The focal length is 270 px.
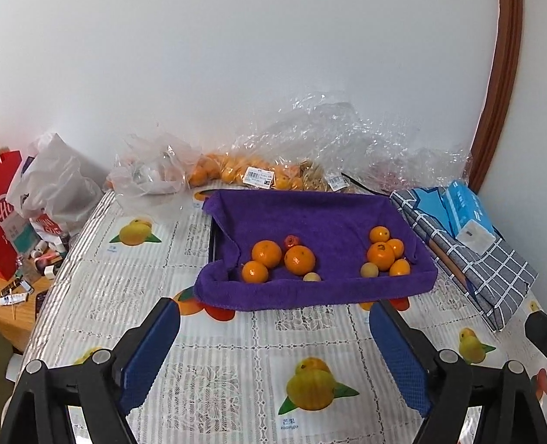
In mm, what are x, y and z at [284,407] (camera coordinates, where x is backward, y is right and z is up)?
(-218, 11, -184)

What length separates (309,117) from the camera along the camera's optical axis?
55.3 cm

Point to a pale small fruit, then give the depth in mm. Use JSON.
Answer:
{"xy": [312, 275], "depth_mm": 334}

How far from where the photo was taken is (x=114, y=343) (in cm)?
24.7

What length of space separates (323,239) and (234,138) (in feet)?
1.014

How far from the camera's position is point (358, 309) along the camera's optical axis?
32.7cm

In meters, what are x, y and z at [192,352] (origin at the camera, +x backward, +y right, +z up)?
(-0.258, -0.089, -0.143)

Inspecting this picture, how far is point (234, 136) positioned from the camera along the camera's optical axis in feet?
1.882

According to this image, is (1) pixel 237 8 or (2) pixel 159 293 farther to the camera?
(1) pixel 237 8

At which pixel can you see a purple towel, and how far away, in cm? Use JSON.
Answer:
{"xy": [322, 214], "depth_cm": 47.9}

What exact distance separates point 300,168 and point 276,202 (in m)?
0.126

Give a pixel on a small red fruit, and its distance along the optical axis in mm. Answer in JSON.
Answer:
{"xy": [290, 241], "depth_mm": 388}

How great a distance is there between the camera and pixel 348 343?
285 millimetres

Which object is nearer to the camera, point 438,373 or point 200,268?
point 438,373

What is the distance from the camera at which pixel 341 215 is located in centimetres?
47.7

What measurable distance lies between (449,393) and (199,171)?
0.525 m

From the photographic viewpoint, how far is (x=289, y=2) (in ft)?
1.340

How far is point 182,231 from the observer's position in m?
0.411

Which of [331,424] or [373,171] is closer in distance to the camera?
[331,424]

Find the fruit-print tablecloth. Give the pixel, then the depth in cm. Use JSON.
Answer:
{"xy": [244, 344], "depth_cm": 27.5}

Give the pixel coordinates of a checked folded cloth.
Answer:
(474, 258)

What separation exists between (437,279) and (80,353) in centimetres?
52.8
